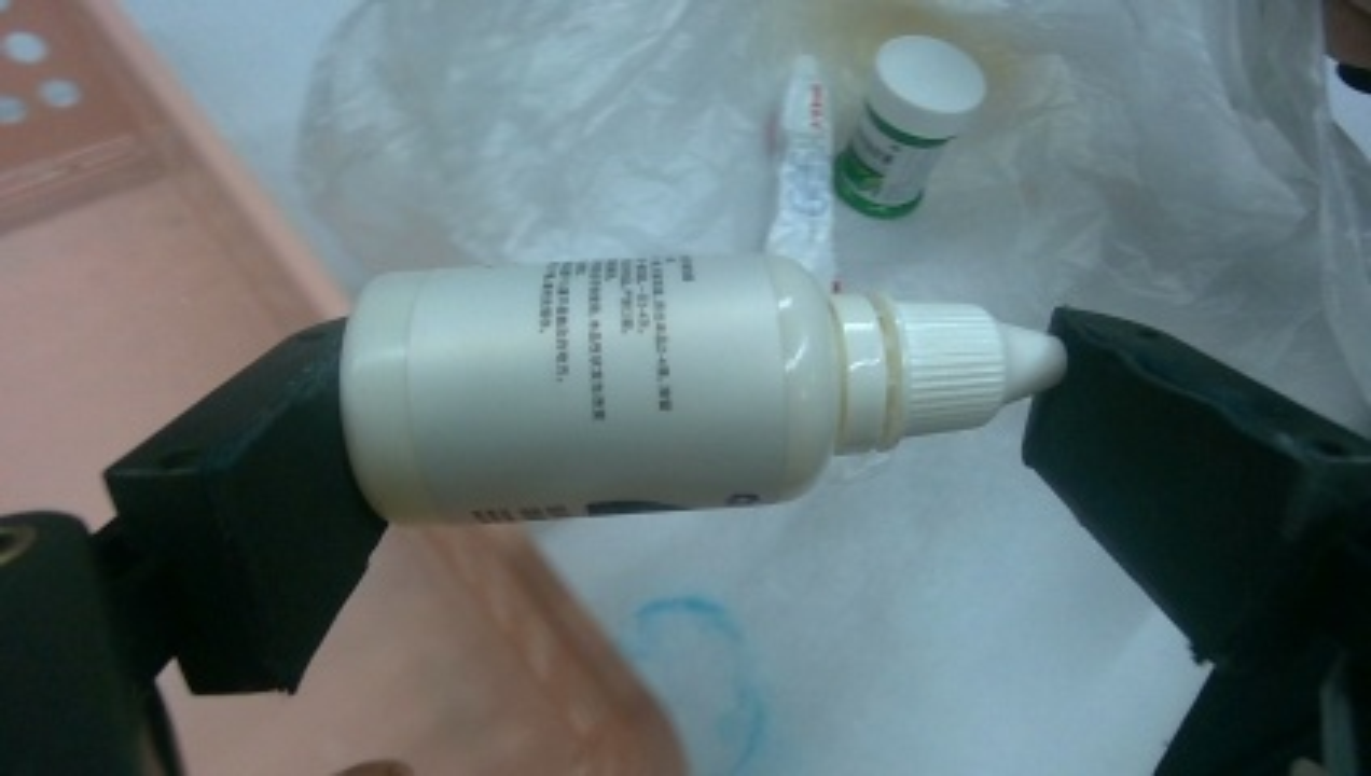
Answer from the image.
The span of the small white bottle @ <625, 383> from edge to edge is 2.7 centimetres.
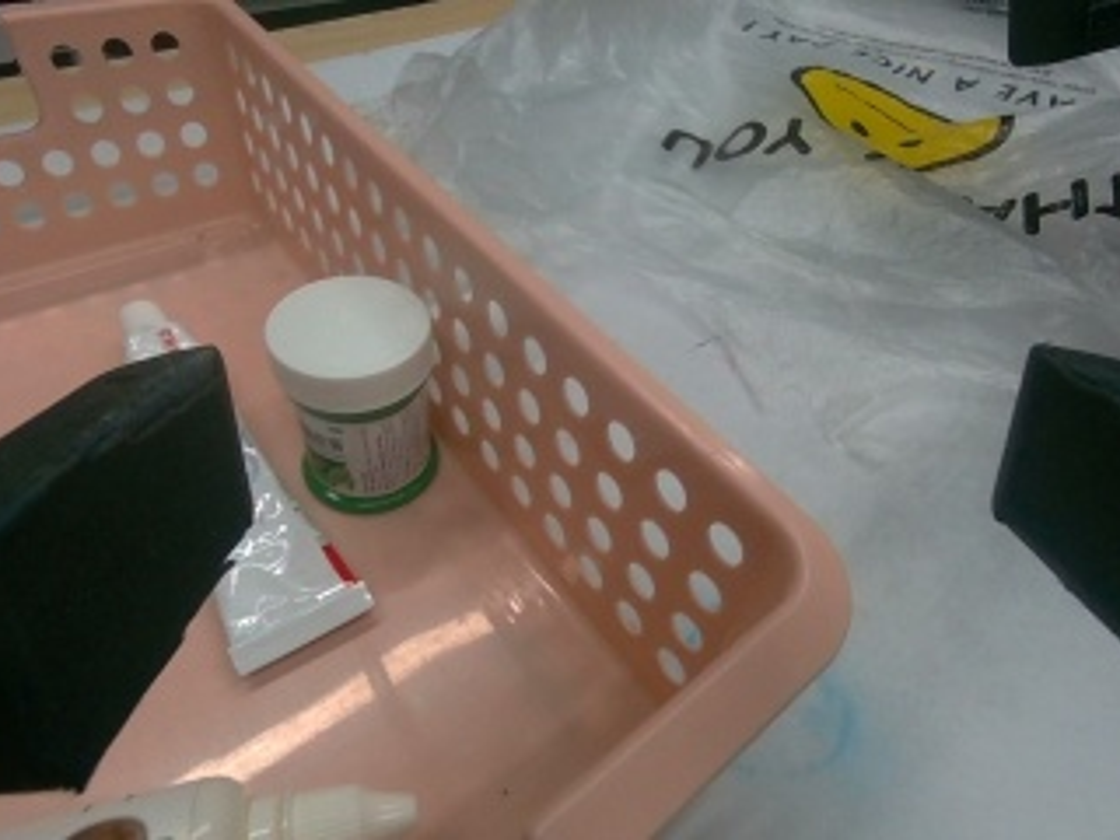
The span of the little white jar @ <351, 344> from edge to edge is 3.2 centimetres.
